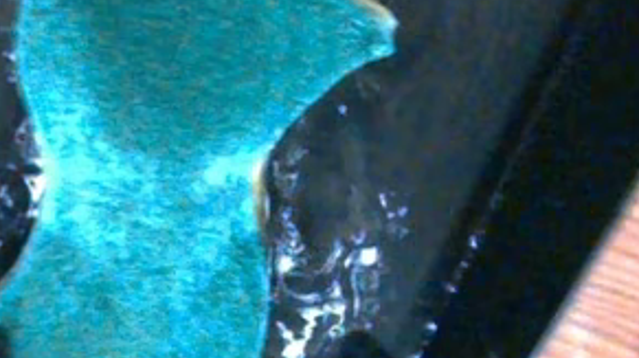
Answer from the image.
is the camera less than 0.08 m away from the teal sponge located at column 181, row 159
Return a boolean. false
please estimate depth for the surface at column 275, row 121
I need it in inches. 5.5 in
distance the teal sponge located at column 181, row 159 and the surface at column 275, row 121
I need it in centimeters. 2.0 cm
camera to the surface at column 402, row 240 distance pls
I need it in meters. 0.193 m
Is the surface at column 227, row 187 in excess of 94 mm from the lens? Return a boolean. true
